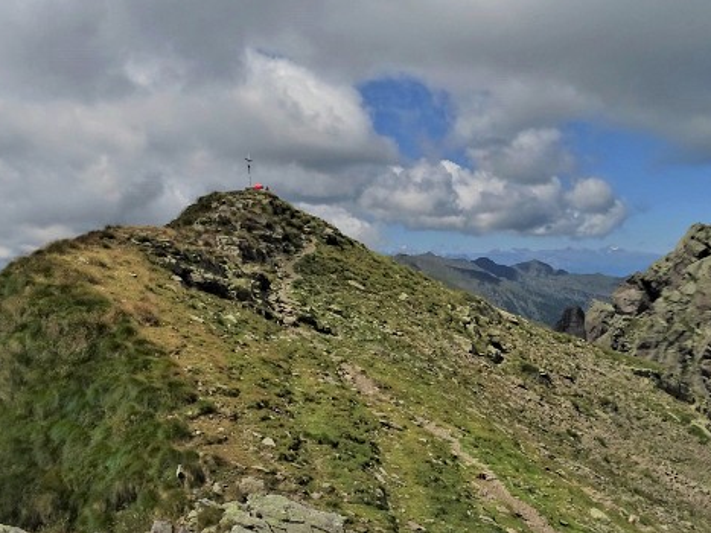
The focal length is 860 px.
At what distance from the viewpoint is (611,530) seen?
3286 cm

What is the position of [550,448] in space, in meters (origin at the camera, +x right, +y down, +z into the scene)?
(7.97, 7.97, 40.59)

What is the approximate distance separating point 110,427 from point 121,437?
0.90 metres

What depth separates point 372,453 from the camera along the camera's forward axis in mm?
31488

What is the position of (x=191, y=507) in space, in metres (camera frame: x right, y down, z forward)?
(-5.01, 7.30, 25.49)

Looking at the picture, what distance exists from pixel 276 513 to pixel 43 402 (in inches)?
501

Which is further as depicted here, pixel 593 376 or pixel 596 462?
pixel 593 376

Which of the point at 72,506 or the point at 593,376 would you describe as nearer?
the point at 72,506

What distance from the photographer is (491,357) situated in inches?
2050

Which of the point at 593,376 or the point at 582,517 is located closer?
the point at 582,517

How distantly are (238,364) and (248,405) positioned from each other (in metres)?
3.94

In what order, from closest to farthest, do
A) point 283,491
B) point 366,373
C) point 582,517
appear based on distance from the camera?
point 283,491, point 582,517, point 366,373

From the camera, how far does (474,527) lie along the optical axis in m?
28.6

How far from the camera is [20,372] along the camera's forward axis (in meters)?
34.0

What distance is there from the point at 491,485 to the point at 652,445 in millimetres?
21910

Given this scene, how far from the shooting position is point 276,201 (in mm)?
62944

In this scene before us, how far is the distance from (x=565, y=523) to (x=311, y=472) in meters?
9.19

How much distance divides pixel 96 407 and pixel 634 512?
2082 centimetres

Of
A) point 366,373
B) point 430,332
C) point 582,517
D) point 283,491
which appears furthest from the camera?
point 430,332

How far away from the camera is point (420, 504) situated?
29035mm

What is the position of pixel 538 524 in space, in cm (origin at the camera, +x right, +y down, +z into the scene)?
(569, 861, 3087)

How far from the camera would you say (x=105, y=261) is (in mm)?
43860

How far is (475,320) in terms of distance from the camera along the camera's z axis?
188 ft
